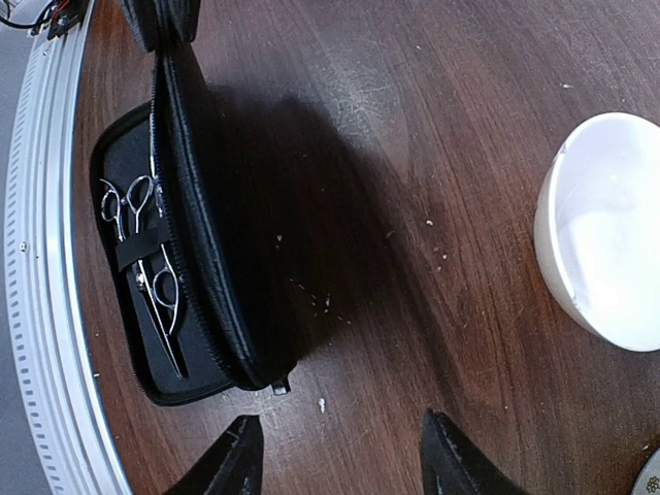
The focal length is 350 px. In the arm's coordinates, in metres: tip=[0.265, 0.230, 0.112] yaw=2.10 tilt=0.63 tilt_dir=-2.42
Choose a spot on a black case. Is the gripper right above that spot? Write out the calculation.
Black case: at (232, 339)
Spot straight below the gripper: (364, 375)
Offset right in the image ≈ -0.035 m
Offset up in the image ≈ 0.027 m
Image right, in the arm's axes = (cos(yaw), sin(yaw)) = (cos(2.10), sin(2.10)) = (-0.505, 0.863)
Image up, in the arm's axes = (-sin(yaw), cos(yaw)) = (-0.863, -0.505)
Move = offset right × image right + offset up × image up = -0.035 × (-0.505, 0.863) + 0.027 × (-0.863, -0.505) = (-0.006, -0.044) m
Target = tip + move = (0.265, 0.230) + (-0.006, -0.044) = (0.259, 0.186) m
Distance to move = √((-0.006)² + (-0.044)²) = 0.044 m
Lined up (within 0.02 m)? 0.044 ≥ 0.02, so no
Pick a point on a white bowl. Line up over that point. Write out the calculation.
White bowl: at (596, 222)
Spot straight below the gripper: (364, 375)
Offset right in the image ≈ 0.147 m
Offset up in the image ≈ 0.082 m
Image right, in the arm's axes = (cos(yaw), sin(yaw)) = (cos(2.10), sin(2.10)) = (-0.505, 0.863)
Image up, in the arm's axes = (-sin(yaw), cos(yaw)) = (-0.863, -0.505)
Move = offset right × image right + offset up × image up = 0.147 × (-0.505, 0.863) + 0.082 × (-0.863, -0.505) = (-0.145, 0.085) m
Target = tip + move = (0.265, 0.230) + (-0.145, 0.085) = (0.120, 0.315) m
Distance to move = √((-0.145)² + 0.085²) = 0.168 m
Lined up already (within 0.02 m)? 0.168 ≥ 0.02, so no
